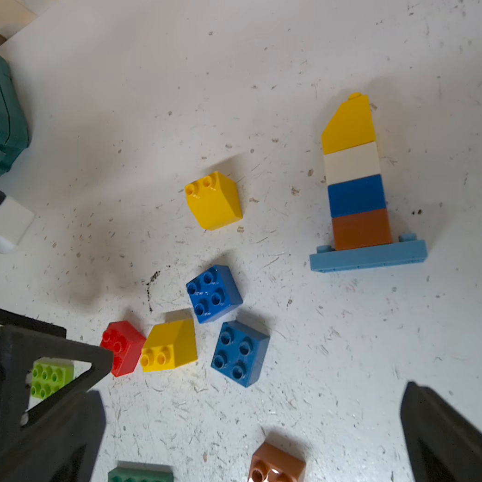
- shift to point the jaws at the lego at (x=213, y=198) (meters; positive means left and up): 0.027, 0.004
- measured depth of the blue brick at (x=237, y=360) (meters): 0.219
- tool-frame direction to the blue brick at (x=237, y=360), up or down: down
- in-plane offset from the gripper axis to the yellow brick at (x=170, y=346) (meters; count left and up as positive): 0.059, -0.088
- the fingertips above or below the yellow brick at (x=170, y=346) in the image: below
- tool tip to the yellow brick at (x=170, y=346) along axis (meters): 0.111
